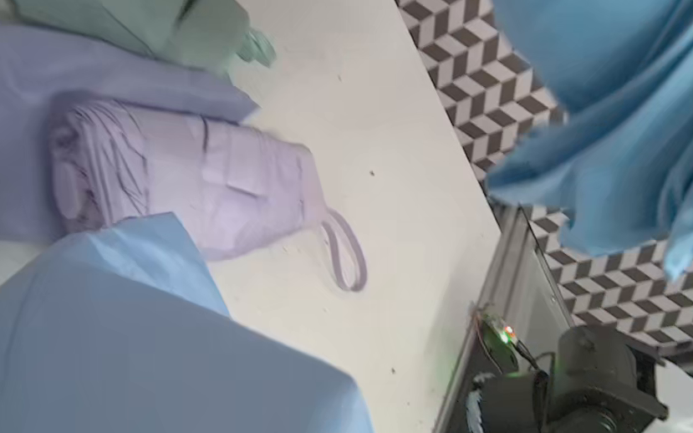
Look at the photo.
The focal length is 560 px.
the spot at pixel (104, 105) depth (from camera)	243 mm.
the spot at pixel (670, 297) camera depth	697 mm.
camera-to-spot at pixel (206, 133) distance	279 mm.
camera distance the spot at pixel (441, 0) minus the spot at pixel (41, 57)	401 mm.
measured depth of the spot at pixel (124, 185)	237 mm.
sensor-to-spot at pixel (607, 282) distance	721 mm.
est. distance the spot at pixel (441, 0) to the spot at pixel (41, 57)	495 mm.
